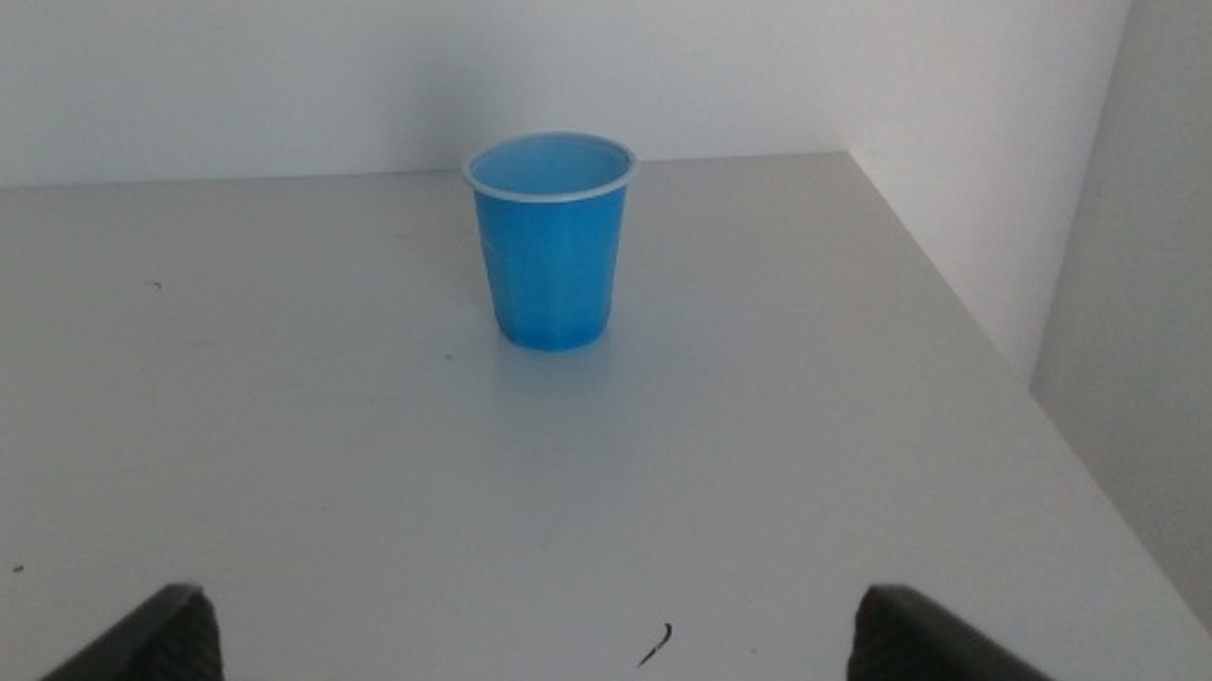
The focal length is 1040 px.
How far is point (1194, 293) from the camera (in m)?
0.52
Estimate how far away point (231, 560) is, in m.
0.35
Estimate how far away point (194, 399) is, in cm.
43.5
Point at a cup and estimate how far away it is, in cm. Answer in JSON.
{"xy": [550, 238], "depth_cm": 40.6}
